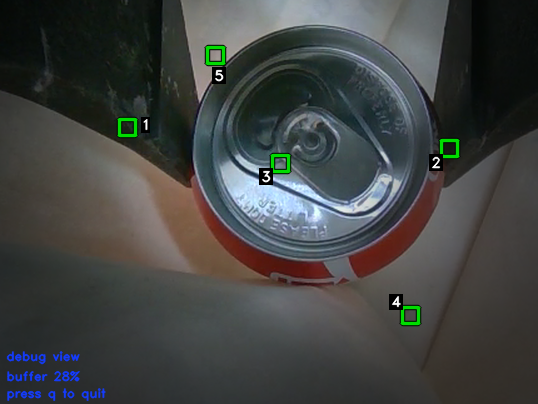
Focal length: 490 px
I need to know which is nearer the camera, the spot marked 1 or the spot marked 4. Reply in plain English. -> Between the spot marked 1 and the spot marked 4, the one that comes first in depth is the spot marked 1.
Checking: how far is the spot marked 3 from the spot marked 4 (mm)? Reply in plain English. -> The distance from the spot marked 3 to the spot marked 4 is 131mm.
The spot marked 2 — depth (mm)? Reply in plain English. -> The distance from the camera to the spot marked 2 is 120mm.
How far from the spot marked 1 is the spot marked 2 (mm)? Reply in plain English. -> The spot marked 2 and the spot marked 1 sit about 76mm from each other.
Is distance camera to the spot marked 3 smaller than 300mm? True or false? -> True
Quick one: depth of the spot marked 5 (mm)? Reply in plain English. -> The estimated depth of the spot marked 5 from the camera is 196mm.
